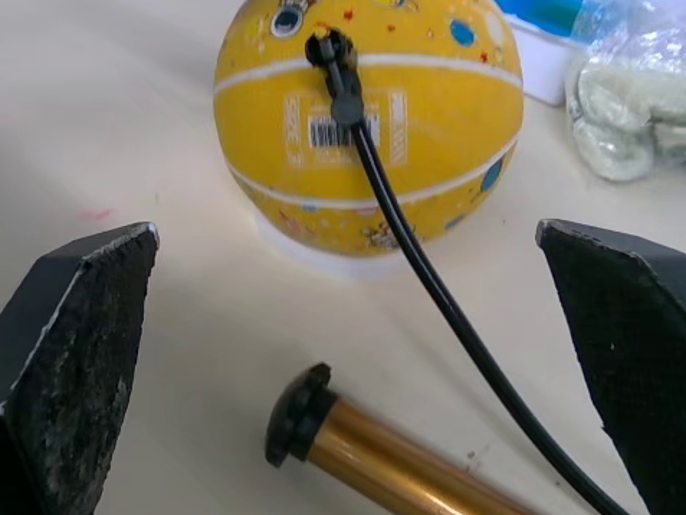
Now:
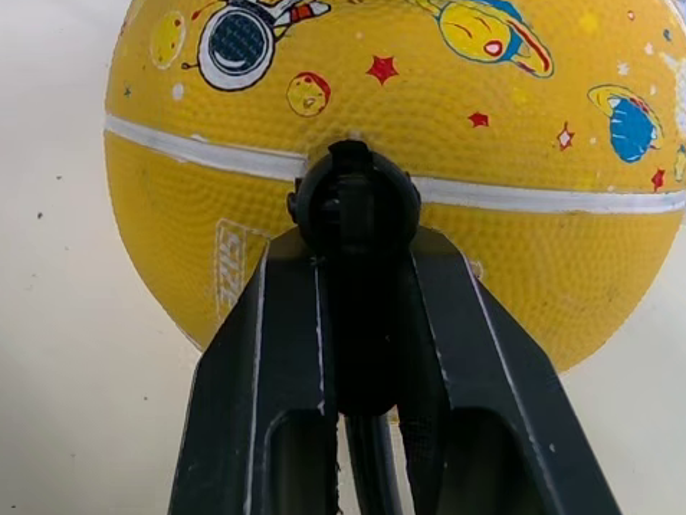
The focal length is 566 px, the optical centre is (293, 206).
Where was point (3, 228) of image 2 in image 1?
[131, 201]
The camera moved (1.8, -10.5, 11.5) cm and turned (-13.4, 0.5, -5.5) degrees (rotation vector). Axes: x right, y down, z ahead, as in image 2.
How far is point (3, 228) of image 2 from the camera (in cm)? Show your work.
Same point in image 1: (131, 201)
Lens distortion: small
Corrected for the turn = (131, 201) rotated by (13.4, -0.5, 5.5) degrees = (128, 49)
Shift in y = 49 - 228 = -179 px
Pixels from centre = 49 - 206 = -157 px
Depth = (focal length × move down - pixels from centre × move ahead) / shift = (566 × (-10.5) - (-157) × 11.5) / (-179) = (-5943 - (-1805.5)) / (-179) = -4137.5 / (-179) = 23.1 cm
